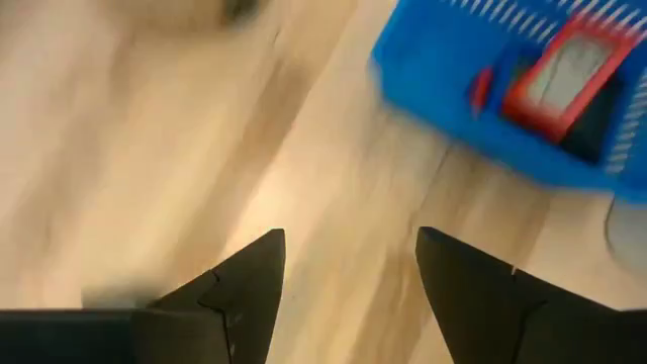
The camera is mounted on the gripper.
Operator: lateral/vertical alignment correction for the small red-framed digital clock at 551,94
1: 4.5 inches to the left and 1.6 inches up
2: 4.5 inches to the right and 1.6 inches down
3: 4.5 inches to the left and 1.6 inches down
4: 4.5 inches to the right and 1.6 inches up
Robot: 4: 4.5 inches to the right and 1.6 inches up
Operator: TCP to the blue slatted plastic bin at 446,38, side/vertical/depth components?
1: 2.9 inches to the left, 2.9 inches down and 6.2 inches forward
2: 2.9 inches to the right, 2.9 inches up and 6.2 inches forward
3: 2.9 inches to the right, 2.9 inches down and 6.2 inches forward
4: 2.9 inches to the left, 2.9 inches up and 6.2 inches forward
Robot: 2: 2.9 inches to the right, 2.9 inches up and 6.2 inches forward
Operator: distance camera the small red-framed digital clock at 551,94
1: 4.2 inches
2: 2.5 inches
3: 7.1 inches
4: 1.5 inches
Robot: 3: 7.1 inches
